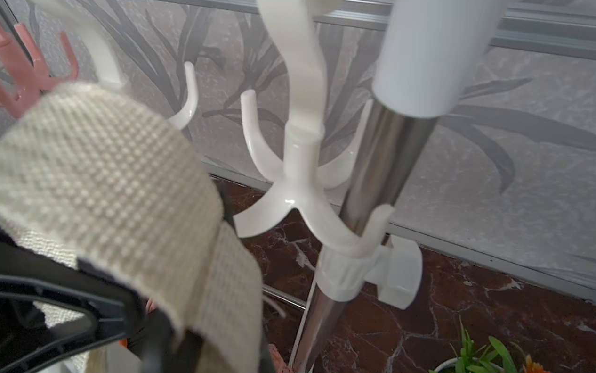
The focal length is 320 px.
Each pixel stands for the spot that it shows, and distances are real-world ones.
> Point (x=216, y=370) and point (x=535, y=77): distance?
From point (x=216, y=370) to point (x=535, y=77) it is 18.3 in.
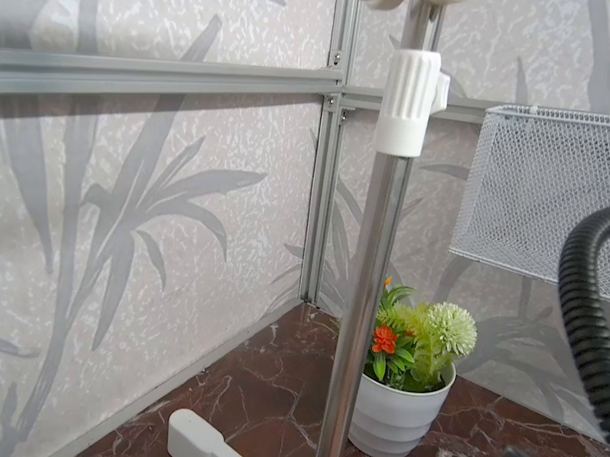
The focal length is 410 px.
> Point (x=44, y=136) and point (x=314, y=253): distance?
From point (x=44, y=136) to point (x=314, y=253) it is 22.1 in.
